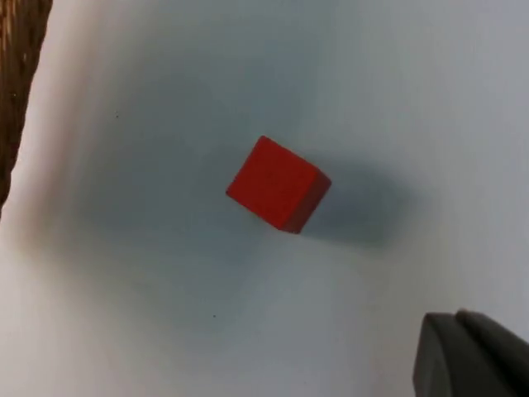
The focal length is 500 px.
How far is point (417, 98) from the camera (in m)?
0.372
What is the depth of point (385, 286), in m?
0.362
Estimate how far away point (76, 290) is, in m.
0.444
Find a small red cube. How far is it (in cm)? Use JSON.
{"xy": [278, 185], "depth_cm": 34.4}
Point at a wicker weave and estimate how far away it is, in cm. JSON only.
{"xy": [22, 16], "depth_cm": 40.0}
